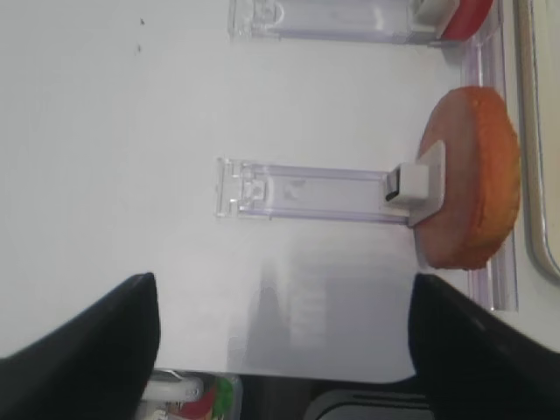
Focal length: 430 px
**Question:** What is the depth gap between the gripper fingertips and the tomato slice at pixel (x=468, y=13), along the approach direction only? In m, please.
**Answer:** 0.184 meters.

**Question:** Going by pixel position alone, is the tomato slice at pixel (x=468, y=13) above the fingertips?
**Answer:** Yes.

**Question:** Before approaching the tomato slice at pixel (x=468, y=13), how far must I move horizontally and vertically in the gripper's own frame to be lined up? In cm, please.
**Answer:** Right 11.6 centimeters / up 7.4 centimeters.

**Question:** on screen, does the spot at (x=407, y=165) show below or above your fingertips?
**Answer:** Above.

